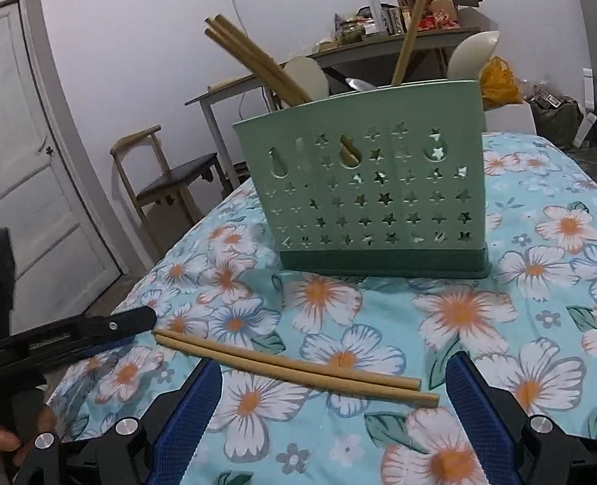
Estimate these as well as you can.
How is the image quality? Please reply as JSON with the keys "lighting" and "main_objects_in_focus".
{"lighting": "indoor, fairly even", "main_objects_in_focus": true}
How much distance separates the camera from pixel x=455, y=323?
18.3 centimeters
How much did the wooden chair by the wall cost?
I can't tell the chair's price from a photo.
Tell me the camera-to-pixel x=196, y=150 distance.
198.0 centimeters
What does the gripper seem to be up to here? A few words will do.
Picking up chopsticks
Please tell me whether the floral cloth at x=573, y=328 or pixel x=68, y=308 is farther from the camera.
Pixel x=68, y=308
